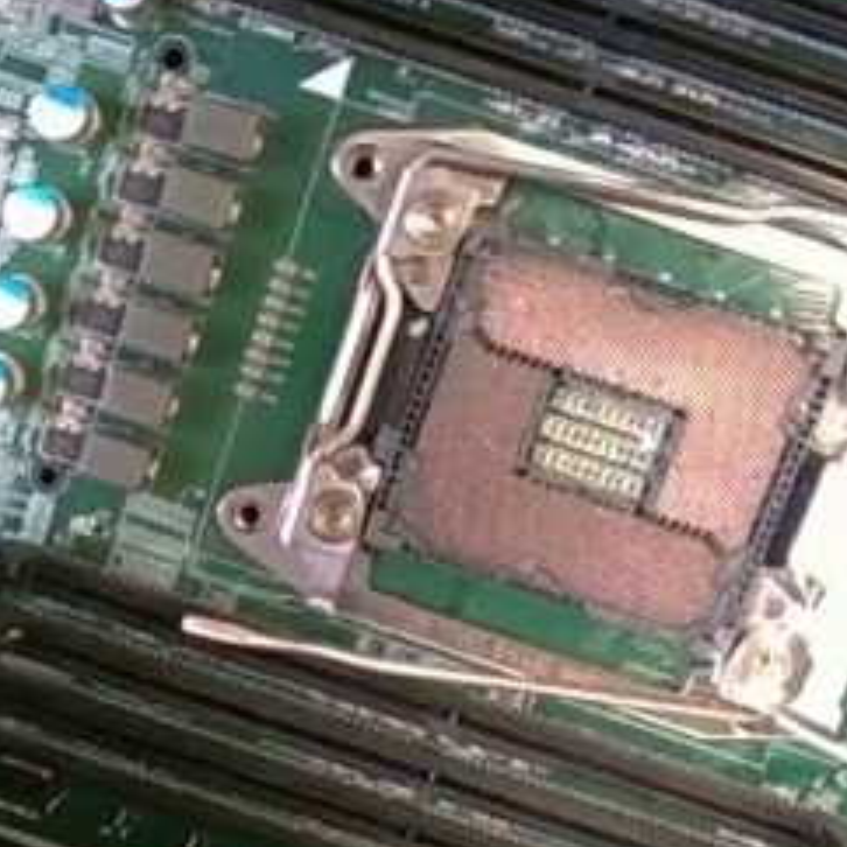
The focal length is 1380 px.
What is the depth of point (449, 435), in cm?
21.1
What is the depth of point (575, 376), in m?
0.208
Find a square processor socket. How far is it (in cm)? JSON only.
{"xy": [603, 435], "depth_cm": 21.0}
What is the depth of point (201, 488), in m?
0.218
